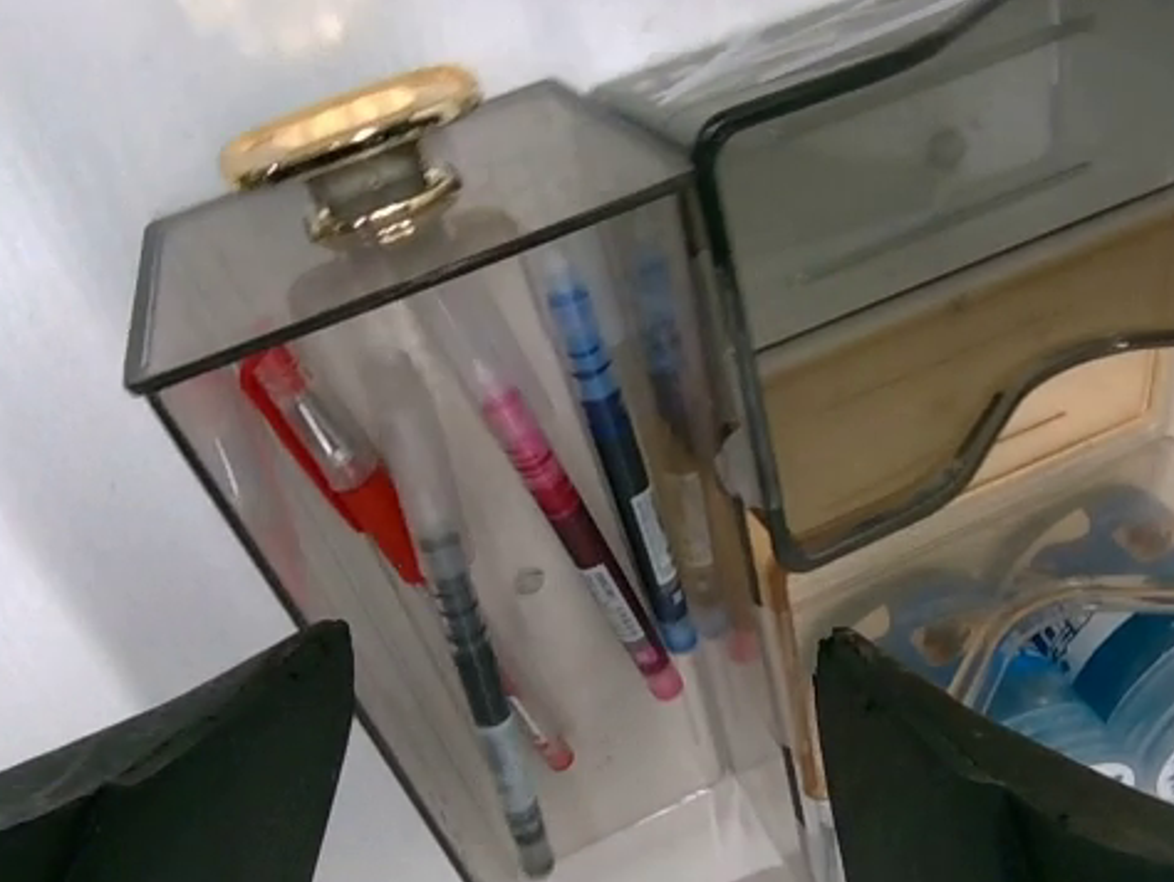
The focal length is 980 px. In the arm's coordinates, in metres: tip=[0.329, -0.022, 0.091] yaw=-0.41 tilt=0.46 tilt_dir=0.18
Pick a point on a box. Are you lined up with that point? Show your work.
Box: pixel (424, 169)
Going straight down, the gripper lands at: (458, 415)
Gap right in the picture ≈ -0.008 m
Gap up in the picture ≈ 0.061 m
Picture right, in the arm's axes = (cos(yaw), sin(yaw)) = (cos(-0.41), sin(-0.41)) = (0.917, -0.399)
Picture up, in the arm's axes = (-sin(yaw), cos(yaw)) = (0.399, 0.917)
Move = gap right × picture right + gap up × picture up = -0.008 × (0.917, -0.399) + 0.061 × (0.399, 0.917) = (0.017, 0.059) m
New position = tip + move = (0.329, -0.022) + (0.017, 0.059) = (0.346, 0.037) m
Length of the move = √(0.017² + 0.059²) = 0.061 m
Lined up (within 0.02 m)? 0.061 ≥ 0.02, so no
